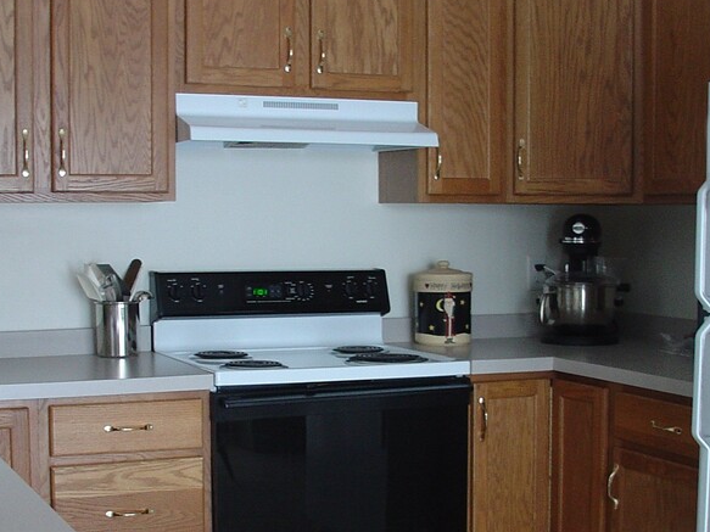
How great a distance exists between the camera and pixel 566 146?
4.02 m

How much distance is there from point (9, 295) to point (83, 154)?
0.55m

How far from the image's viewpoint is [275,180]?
4.10 m

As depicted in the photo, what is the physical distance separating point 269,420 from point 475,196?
42.0 inches

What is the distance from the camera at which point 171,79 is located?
3611 mm

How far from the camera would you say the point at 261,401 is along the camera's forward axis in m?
3.40

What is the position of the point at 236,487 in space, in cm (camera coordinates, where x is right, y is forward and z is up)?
(-32, 338, -60)

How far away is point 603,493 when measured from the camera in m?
3.59

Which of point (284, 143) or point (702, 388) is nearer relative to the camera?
point (702, 388)

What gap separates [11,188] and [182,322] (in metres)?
0.70

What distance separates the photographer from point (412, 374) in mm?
3605

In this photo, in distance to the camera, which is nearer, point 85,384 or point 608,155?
point 85,384

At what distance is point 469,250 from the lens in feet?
14.4

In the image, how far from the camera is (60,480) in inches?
128

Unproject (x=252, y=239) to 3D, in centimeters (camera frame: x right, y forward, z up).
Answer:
(-33, 406, 9)

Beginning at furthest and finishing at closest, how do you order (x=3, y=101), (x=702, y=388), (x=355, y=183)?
(x=355, y=183) → (x=3, y=101) → (x=702, y=388)

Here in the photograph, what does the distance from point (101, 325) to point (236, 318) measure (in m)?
0.45

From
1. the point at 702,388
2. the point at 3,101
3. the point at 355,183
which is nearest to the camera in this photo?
the point at 702,388

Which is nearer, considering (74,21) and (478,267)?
(74,21)

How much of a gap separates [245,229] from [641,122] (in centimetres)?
129

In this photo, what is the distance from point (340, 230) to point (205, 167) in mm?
507

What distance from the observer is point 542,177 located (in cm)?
401

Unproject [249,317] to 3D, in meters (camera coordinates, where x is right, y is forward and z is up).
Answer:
(-0.33, 3.97, -0.16)
